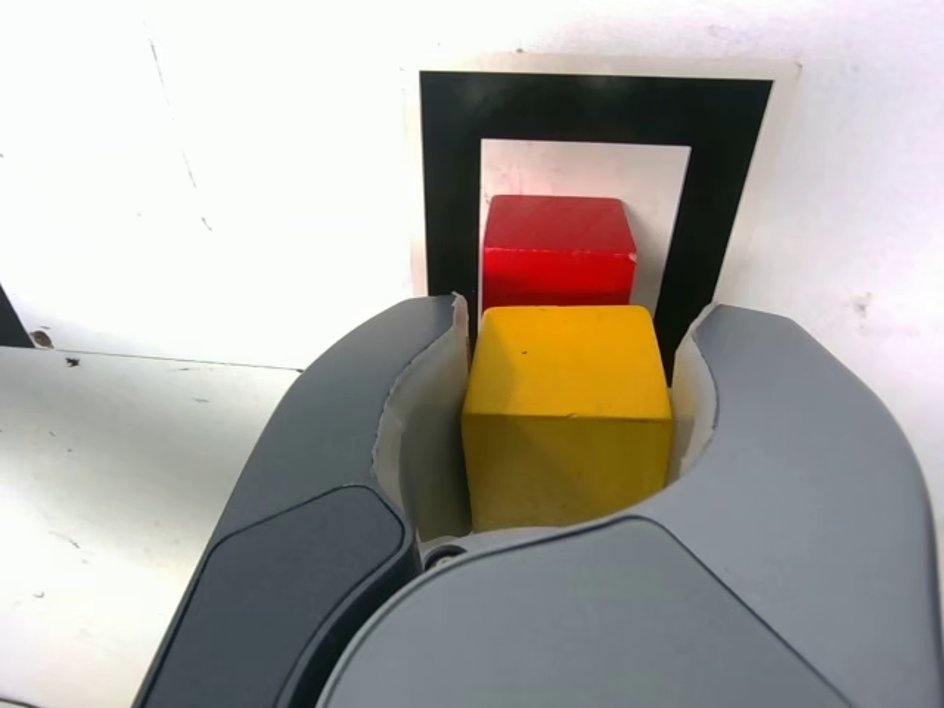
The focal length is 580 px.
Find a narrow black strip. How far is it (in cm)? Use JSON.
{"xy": [713, 117], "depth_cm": 16.1}
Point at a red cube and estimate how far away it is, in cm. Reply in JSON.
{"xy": [555, 250], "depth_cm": 14.9}
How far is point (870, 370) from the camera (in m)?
0.20
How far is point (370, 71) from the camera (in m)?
0.16
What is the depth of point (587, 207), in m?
0.17
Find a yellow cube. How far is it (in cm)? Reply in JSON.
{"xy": [565, 412], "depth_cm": 10.9}
